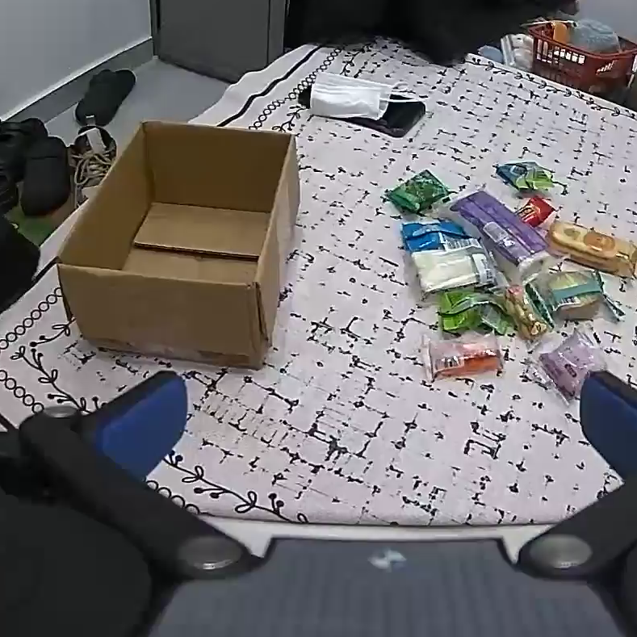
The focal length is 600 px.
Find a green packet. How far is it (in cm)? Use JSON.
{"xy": [422, 191], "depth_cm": 62.4}
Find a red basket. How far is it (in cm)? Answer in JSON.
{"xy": [588, 71], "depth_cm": 85.7}
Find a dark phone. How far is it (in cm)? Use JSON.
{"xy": [400, 118], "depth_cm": 75.1}
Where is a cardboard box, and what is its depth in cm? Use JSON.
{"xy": [198, 282], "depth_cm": 39.5}
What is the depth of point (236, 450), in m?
0.41
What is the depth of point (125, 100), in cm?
163.0
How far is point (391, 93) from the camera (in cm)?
75.2
